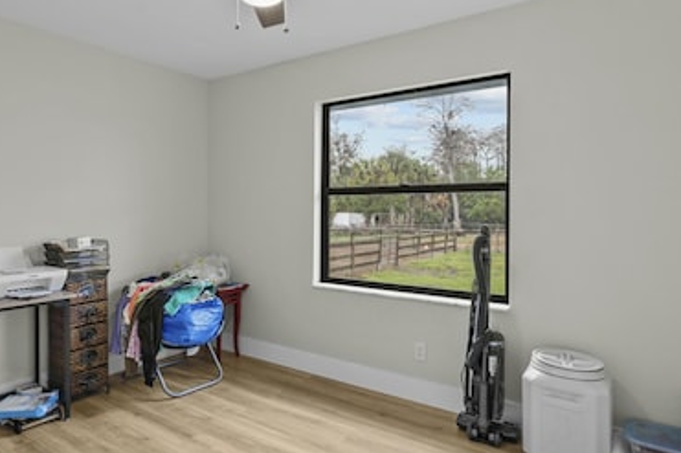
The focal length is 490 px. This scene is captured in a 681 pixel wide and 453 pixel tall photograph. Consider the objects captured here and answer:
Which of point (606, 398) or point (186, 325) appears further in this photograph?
point (186, 325)

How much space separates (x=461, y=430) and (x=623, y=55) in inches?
89.4

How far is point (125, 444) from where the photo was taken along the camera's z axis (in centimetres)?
266

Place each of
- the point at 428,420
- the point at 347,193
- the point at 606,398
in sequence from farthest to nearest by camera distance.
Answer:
the point at 347,193 > the point at 428,420 > the point at 606,398

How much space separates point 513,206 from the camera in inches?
127

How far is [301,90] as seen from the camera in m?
3.98

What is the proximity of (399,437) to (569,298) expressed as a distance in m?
1.25

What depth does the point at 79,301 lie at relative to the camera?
3101 mm

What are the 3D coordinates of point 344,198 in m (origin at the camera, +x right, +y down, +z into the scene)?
(-0.01, -0.23, 4.01)

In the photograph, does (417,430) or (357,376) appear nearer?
(417,430)

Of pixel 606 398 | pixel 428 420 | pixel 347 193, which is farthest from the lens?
pixel 347 193

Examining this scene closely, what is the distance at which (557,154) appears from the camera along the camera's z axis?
310 cm

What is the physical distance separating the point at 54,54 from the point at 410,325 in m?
3.16

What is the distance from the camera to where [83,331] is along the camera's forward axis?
3147 millimetres

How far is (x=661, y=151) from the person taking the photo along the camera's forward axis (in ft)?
9.34

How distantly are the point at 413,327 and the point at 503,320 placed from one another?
584 millimetres

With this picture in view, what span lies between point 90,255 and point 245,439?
5.33ft

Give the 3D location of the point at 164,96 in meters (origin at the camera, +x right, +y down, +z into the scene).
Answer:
(-1.55, -1.14, 4.04)

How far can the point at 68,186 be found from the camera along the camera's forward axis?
3.31m

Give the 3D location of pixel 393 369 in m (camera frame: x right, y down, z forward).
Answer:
(0.33, 1.00, 3.66)

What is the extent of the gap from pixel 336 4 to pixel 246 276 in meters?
2.40

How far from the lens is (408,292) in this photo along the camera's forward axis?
12.2 feet

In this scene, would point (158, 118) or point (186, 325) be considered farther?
point (158, 118)
